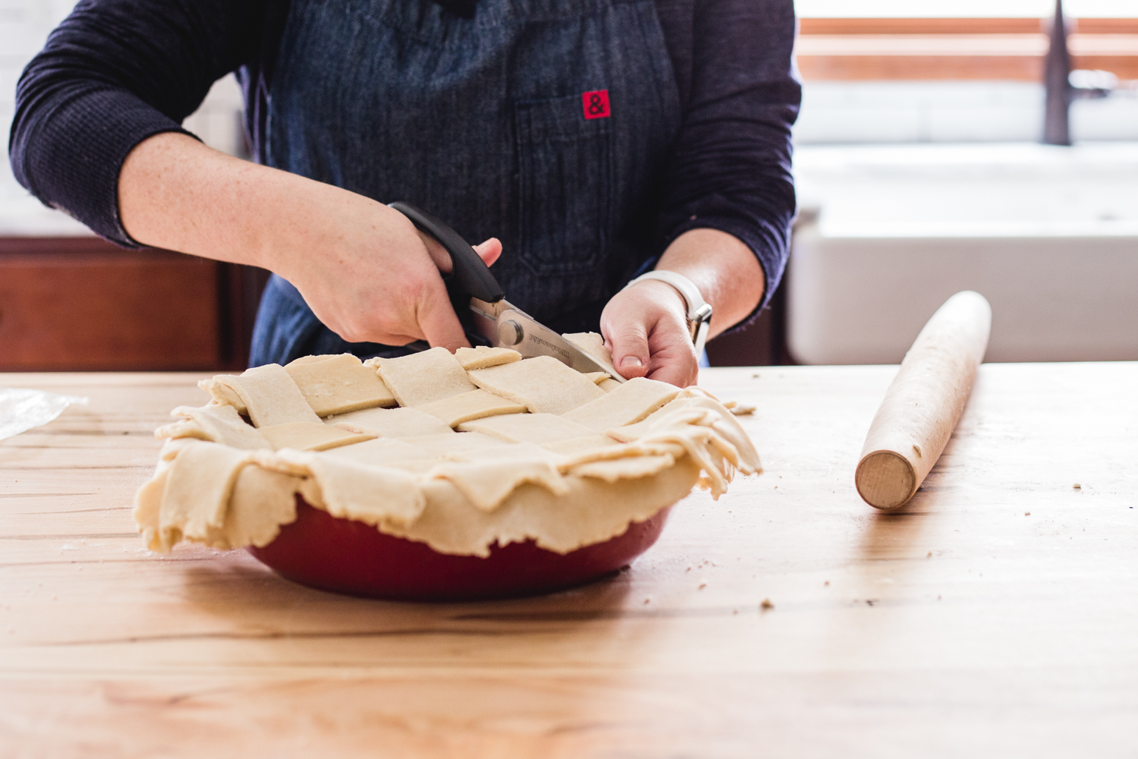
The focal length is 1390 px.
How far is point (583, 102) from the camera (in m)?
1.03
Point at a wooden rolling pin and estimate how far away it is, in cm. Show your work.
Location: (924, 401)
Opposite edges: (872, 504), (976, 293)
Span in the image = sqrt((976 - 872)^2 + (504 - 293)^2) = 235 px
Real span: about 13.8 cm
Distance from the camera = focal length * real span / span in the image = 1390 * 13.8 / 235 = 81.6 cm
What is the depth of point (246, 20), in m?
1.03
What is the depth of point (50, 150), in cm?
92.9
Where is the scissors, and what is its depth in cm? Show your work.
Location: (493, 303)
Opposite edges: (391, 205), (623, 380)
Span in the image = sqrt((623 - 391)^2 + (380 - 205)^2) = 291 px
Real span: about 17.3 cm
Distance from the camera = focal length * real span / span in the image = 1390 * 17.3 / 291 = 82.6 cm
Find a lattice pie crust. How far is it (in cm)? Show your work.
Location: (435, 451)
Opposite edges: (161, 460), (749, 442)
Span in the image = sqrt((749 - 161)^2 + (460 - 442)^2) = 588 px
Real span: about 26.9 cm
Distance from the camera = focal length * real span / span in the image = 1390 * 26.9 / 588 = 63.6 cm
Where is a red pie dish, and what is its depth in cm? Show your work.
Location: (435, 570)
Opposite edges: (250, 549), (646, 549)
Span in the image = 646 - 250 = 396 px
Real span: about 17.4 cm
Distance from the camera = focal length * real span / span in the image = 1390 * 17.4 / 396 = 61.1 cm
